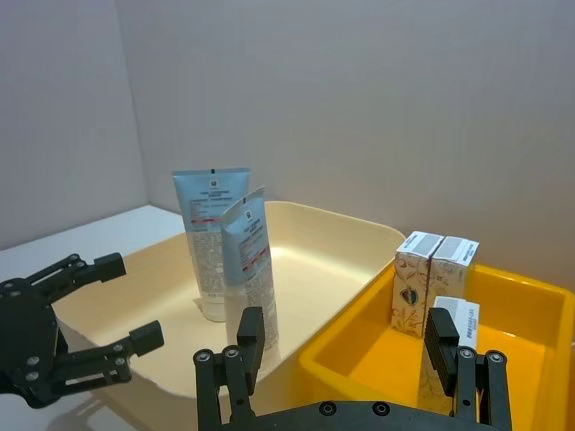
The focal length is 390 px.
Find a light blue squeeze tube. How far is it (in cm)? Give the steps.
Position in the image: (207, 192)
Edges: (211, 169), (218, 321)
Span in pixels = √((218 - 211)² + (321 - 169)²) = 152 px
Physical span ≈ 17.3 cm
Distance from the camera = focal length · physical span / span in pixels = 390 · 17.3 / 152 = 44.4 cm
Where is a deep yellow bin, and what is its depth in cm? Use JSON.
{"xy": [358, 360], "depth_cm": 39.0}
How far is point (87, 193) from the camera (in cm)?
72.0
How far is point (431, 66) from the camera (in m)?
0.421
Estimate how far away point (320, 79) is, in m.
0.502
